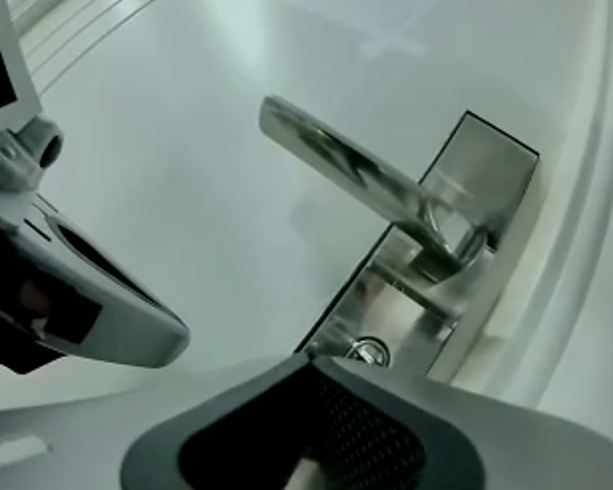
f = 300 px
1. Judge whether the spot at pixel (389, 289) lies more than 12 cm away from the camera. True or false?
true
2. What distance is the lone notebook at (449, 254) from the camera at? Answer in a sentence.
This photo doesn't show any lone notebook.
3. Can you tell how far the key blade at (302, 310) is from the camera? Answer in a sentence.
I don't see a key blade.
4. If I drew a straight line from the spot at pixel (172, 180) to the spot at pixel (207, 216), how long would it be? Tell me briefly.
4.7 cm or so.
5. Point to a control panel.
The camera can't see the control panel from here.
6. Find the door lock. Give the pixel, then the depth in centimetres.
(369, 351), 15.9 cm
